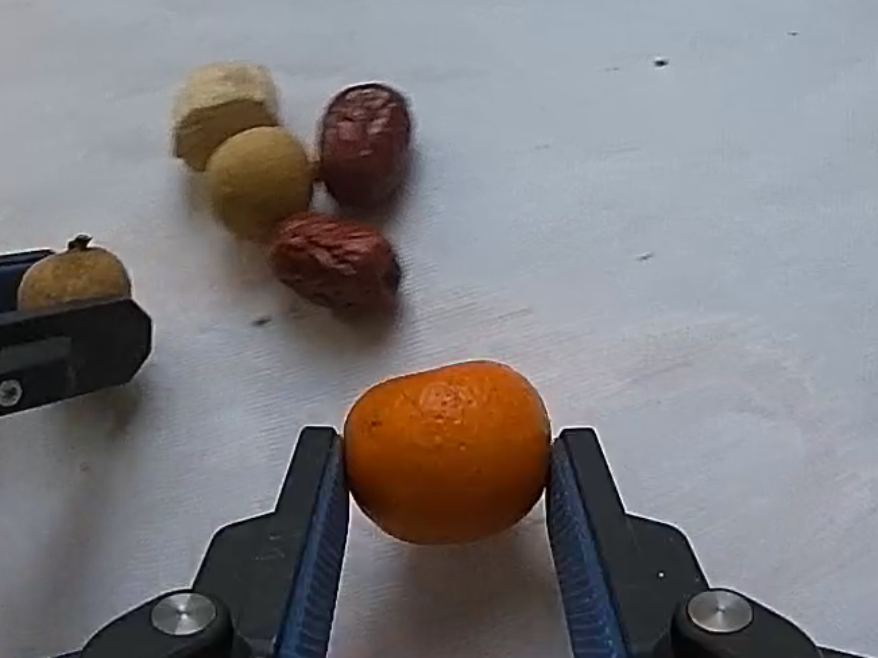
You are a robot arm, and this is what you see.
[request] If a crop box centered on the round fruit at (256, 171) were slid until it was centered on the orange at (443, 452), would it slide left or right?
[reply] right
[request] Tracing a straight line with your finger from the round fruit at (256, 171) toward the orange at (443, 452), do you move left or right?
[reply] right
